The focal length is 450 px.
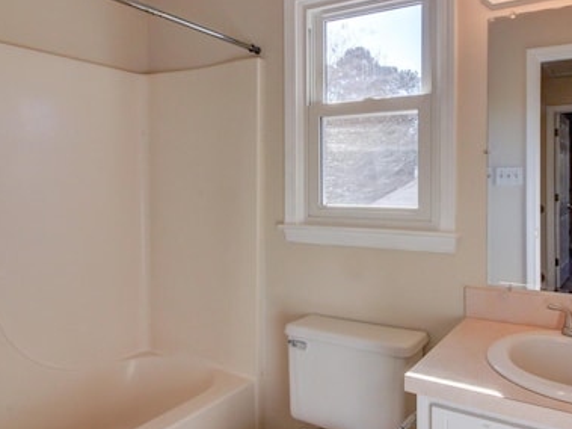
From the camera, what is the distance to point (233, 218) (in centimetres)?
217

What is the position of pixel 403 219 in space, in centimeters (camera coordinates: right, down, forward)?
(47, 2, 174)

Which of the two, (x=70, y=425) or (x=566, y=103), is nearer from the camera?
(x=566, y=103)

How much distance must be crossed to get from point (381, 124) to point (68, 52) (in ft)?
4.98

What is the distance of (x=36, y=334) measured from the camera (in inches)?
85.0

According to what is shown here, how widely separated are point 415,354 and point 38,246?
169 centimetres

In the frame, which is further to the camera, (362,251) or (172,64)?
(172,64)

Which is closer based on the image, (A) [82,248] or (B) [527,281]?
(B) [527,281]

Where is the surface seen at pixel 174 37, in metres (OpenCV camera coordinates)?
(-0.57, -0.93, 2.47)

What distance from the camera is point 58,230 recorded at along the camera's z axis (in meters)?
2.23

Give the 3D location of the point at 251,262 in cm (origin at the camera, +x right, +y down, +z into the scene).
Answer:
(-15, 22, 212)

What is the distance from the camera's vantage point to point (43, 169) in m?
2.16

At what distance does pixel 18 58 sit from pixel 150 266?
112cm

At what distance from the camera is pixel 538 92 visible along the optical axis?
4.64 ft

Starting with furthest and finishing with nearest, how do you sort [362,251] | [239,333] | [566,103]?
[239,333] → [362,251] → [566,103]

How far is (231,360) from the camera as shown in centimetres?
221

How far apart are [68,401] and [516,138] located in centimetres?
223

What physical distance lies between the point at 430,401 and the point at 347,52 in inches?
56.5

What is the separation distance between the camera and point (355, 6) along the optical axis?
186 cm

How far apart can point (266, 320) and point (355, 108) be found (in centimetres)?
105

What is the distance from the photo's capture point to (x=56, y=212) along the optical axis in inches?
87.4

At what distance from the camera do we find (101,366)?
2.36 metres

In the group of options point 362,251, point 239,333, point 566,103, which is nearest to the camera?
point 566,103
